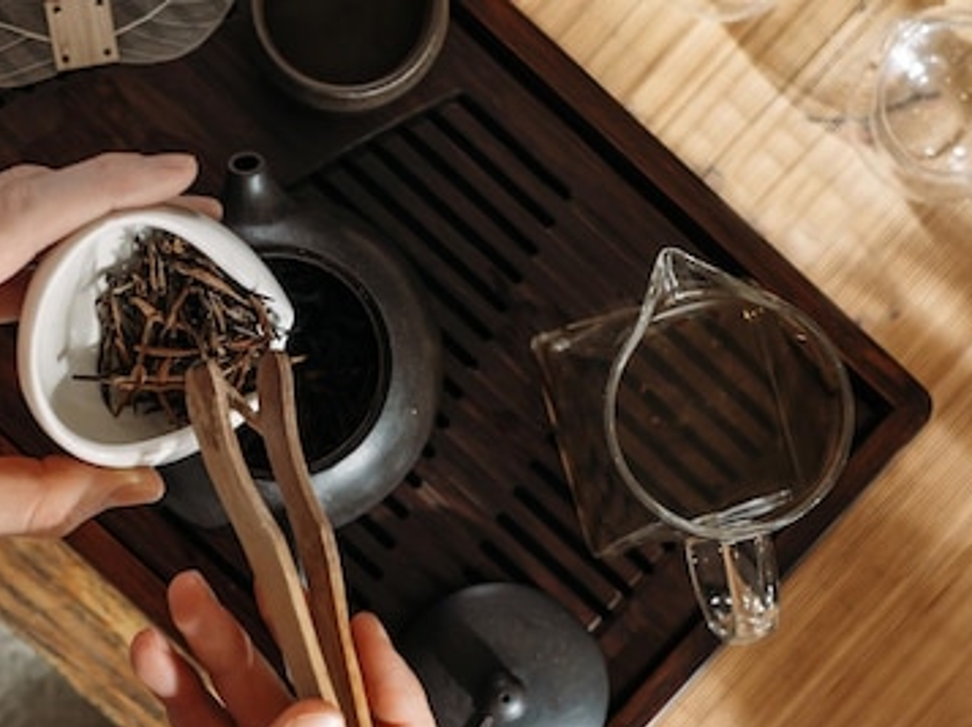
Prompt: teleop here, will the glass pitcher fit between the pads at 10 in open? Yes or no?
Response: Yes

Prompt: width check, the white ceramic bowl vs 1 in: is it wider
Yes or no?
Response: Yes

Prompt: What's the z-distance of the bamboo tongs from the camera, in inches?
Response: 22.7 in

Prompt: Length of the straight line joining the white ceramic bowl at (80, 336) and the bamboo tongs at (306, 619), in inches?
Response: 3.8 in

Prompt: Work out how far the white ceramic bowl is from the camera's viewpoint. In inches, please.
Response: 24.3 in

